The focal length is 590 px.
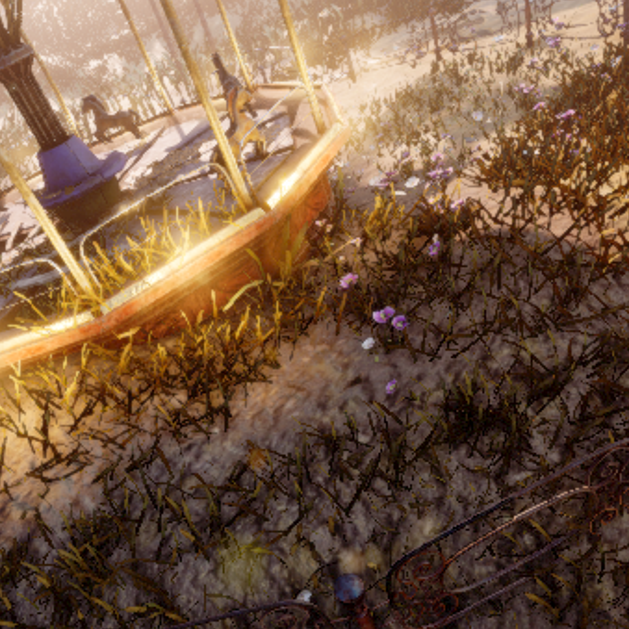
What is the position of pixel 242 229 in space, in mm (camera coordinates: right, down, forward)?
(-775, -841, 6276)

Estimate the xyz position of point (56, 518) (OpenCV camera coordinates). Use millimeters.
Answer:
(-2111, 1666, 4496)

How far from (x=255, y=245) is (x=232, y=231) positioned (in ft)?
1.66

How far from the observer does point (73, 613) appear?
390cm

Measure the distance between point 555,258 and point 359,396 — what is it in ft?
6.86

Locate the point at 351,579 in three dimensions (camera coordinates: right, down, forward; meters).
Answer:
(0.19, 1.39, 2.97)

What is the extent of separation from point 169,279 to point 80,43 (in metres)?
30.9

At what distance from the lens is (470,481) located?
4.07 meters

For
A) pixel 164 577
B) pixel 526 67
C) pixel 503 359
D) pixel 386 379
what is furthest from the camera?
pixel 526 67

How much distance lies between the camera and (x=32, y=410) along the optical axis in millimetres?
5505

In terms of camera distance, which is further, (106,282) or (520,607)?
(106,282)

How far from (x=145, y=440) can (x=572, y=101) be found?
23.9 ft

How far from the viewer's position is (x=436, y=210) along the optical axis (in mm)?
6963

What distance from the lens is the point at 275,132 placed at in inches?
352

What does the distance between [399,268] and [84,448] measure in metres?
3.48

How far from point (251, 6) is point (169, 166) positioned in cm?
2155

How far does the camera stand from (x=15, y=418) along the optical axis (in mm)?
5473

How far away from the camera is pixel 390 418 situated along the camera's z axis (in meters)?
4.78

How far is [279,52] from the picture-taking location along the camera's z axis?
20.1 m

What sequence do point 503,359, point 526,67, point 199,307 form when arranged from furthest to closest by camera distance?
1. point 526,67
2. point 199,307
3. point 503,359

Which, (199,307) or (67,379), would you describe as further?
(199,307)

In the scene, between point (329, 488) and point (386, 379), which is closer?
point (329, 488)

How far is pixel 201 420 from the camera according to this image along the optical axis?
5.37 meters
